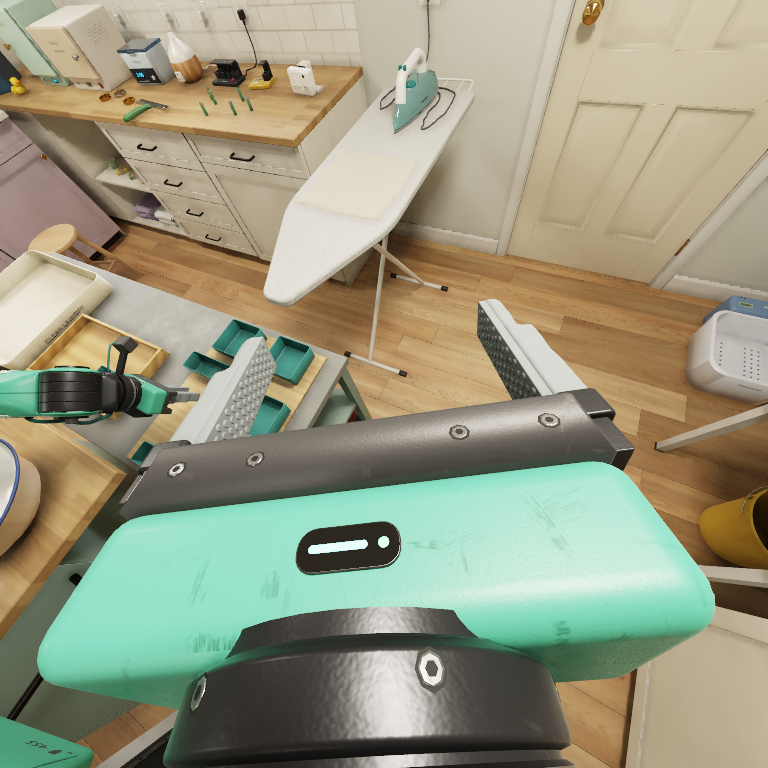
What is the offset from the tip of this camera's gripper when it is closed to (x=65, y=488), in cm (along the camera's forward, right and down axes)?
(51.5, -69.7, 25.7)

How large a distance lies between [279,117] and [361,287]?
89.6cm

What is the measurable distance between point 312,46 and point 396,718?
215.7 cm

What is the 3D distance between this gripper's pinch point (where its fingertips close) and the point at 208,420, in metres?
0.086

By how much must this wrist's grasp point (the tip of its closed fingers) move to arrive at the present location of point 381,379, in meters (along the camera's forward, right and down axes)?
(1.501, -0.007, 0.001)

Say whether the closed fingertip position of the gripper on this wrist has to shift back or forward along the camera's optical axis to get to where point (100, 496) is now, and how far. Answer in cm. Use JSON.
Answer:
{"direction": "forward", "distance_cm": 50.2}

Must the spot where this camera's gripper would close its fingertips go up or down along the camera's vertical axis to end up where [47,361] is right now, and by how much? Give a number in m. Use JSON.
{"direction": "up", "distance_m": 0.042}

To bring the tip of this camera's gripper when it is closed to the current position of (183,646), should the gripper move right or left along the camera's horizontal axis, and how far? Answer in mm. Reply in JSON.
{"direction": "left", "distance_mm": 25}

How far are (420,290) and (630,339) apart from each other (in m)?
1.143

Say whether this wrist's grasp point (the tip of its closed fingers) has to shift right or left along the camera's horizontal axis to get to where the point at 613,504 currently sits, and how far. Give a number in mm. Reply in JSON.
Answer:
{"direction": "right", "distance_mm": 47}

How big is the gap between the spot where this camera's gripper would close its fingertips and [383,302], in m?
1.798

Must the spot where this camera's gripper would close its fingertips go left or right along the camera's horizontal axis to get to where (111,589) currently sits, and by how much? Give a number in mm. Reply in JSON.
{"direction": "left", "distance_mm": 43}

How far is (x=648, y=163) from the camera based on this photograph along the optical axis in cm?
128.0

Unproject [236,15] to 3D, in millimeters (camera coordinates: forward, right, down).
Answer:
(1456, -701, -1750)

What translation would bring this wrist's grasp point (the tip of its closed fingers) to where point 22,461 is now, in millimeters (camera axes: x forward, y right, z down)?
(481, -753, 188)

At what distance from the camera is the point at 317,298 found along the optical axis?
198.4cm

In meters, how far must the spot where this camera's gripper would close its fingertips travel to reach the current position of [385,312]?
1.745

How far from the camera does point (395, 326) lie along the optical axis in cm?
180.4

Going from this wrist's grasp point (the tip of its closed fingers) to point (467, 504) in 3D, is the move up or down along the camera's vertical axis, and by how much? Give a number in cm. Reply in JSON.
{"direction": "down", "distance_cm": 4.8}

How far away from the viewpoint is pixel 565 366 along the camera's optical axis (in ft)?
0.340
